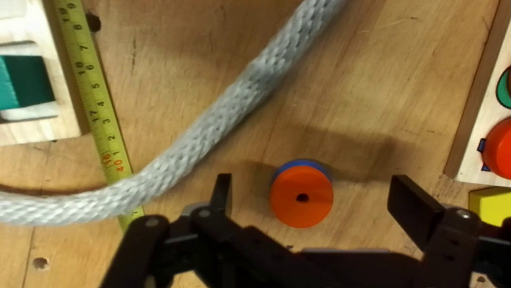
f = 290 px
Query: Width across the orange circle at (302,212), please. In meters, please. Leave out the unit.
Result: 0.038
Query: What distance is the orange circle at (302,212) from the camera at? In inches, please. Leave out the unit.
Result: 6.9
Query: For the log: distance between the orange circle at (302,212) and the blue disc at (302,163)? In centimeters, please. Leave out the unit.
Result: 3.0
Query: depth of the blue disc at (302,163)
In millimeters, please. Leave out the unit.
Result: 179
